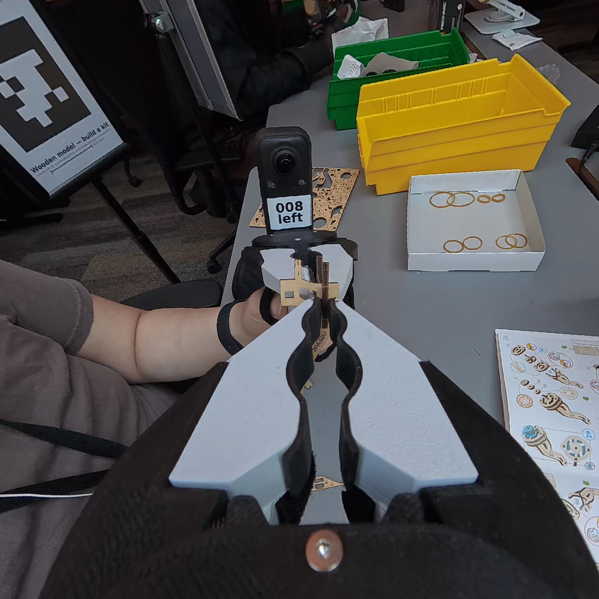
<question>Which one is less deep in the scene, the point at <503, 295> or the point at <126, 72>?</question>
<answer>The point at <503, 295> is closer to the camera.</answer>
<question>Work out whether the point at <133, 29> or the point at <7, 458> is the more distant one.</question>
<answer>The point at <133, 29>, it's more distant.</answer>
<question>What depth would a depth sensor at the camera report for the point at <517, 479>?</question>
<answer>Maybe 0.057 metres.</answer>
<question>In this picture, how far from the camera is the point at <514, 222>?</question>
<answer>I'd estimate 0.460 metres.</answer>
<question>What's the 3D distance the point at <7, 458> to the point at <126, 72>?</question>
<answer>Around 1.270 metres.</answer>
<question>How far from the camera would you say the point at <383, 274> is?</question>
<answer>Somewhere near 0.460 metres.</answer>
